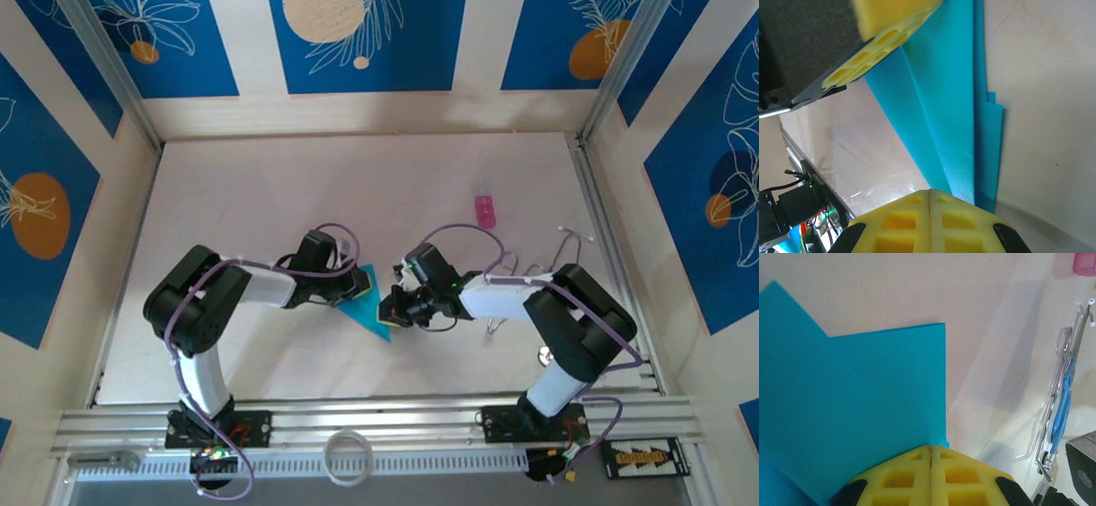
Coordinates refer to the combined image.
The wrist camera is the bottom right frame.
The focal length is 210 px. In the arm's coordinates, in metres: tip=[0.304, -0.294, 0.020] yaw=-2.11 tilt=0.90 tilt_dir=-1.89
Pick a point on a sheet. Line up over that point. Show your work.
Sheet: at (864, 400)
Where the gripper would land: (925, 453)
Gap right in the image: about -0.029 m
Gap up in the image: about 0.035 m
Image right, in the arm's axes = (cos(yaw), sin(yaw)) = (cos(-2.11), sin(-2.11)) = (-0.513, -0.858)
Image up, in the arm's axes = (-sin(yaw), cos(yaw)) = (0.858, -0.513)
Move = gap right * image right + gap up * image up = -0.029 * (-0.513, -0.858) + 0.035 * (0.858, -0.513) = (0.045, 0.007) m
Target = tip + move = (0.304, -0.294) + (0.045, 0.007) = (0.349, -0.287) m
Length of the move = sqrt(0.045^2 + 0.007^2) = 0.046 m
Lined up already (within 0.02 m)? 0.046 >= 0.02, so no
